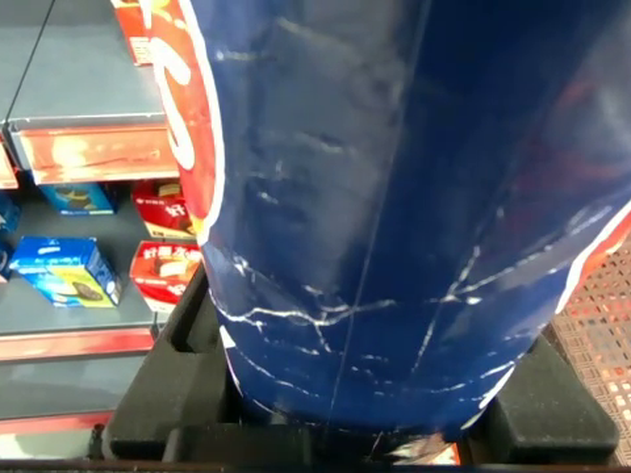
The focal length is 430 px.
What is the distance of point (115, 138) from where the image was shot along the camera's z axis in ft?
1.02

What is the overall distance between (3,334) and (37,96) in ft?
1.51

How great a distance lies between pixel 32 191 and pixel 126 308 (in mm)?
280

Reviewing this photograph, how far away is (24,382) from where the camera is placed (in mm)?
899

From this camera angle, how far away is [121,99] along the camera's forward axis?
315mm

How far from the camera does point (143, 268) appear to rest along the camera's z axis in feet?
1.85

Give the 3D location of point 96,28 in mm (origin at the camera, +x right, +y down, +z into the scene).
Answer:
(-183, -174, 354)

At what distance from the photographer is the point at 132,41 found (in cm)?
31.9

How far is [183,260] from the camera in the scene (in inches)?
22.44

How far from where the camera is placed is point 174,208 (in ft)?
2.02

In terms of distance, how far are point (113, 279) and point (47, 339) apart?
5.24 inches

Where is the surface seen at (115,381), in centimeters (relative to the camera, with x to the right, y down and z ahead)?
(-42.7, 31.0, 90.5)

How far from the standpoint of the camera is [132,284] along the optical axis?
651mm

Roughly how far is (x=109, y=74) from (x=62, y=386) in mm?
814

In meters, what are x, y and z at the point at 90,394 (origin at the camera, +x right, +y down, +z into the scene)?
(-0.477, 0.336, 0.897)

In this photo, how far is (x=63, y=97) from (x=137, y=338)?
0.42 m

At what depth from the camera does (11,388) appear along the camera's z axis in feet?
2.94
